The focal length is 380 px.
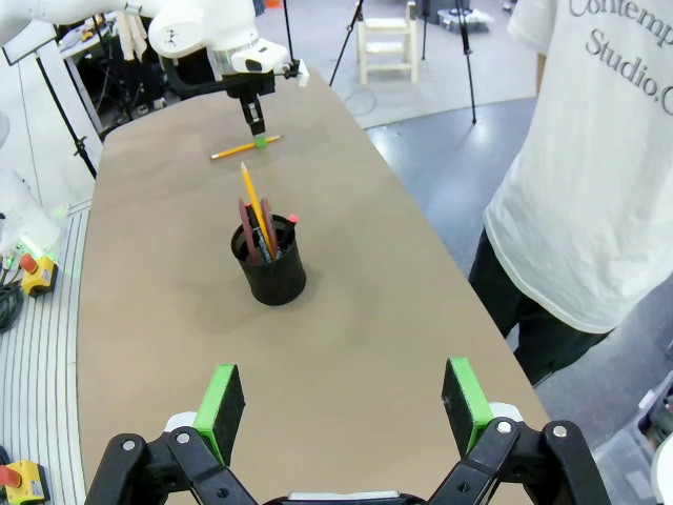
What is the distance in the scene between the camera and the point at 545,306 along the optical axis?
0.60 meters

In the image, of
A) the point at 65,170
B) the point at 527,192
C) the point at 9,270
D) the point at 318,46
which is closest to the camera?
the point at 527,192

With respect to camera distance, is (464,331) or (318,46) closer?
(464,331)

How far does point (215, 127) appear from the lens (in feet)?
2.67

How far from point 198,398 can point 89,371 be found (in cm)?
19.5

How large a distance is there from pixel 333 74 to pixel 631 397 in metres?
2.77

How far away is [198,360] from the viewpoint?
48.4 centimetres

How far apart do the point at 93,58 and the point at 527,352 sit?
387.0 cm

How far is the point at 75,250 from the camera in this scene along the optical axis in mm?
811

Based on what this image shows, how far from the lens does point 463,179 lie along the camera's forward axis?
2.01 m

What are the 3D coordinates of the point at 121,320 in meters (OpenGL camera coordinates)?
(-0.337, -0.090, -0.529)

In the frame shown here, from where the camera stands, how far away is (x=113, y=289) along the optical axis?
1.854 feet

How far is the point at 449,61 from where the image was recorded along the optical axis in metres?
2.89

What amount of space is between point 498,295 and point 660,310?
1430 millimetres

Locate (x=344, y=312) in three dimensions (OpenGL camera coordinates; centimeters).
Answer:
(1.0, -6.8, -51.2)

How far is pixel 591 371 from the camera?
4.247ft

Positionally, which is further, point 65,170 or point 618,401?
point 65,170

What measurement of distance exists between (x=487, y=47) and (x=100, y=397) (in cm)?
391.6

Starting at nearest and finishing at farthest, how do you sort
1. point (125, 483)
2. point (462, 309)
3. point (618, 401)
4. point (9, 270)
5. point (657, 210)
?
point (125, 483), point (657, 210), point (462, 309), point (9, 270), point (618, 401)

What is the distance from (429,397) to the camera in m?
0.43

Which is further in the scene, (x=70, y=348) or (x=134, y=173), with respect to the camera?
(x=134, y=173)

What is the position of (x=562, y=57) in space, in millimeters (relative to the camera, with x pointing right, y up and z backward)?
(289, 264, -381)

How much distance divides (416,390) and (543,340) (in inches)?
15.12
